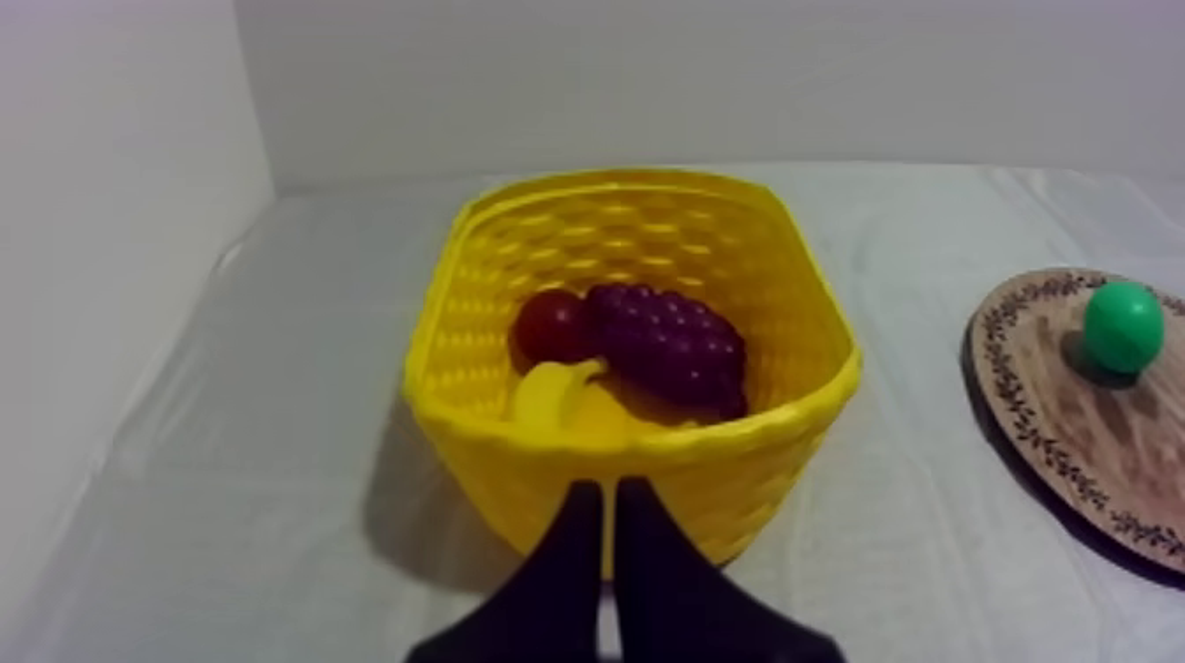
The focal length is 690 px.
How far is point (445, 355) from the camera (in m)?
0.322
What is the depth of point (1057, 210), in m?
0.555
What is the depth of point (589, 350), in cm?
40.3
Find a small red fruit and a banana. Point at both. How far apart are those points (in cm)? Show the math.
Small red fruit: at (549, 323), depth ≈ 40.3 cm
Banana: at (561, 392), depth ≈ 36.8 cm
Offset in the image plane ≈ 3.9 cm
Depth offset = 40.3 - 36.8 = 3.5 cm
Distance = sqrt(offset in the image plane^2 + depth offset^2) = sqrt(3.9^2 + 3.5^2) = 5.2 cm
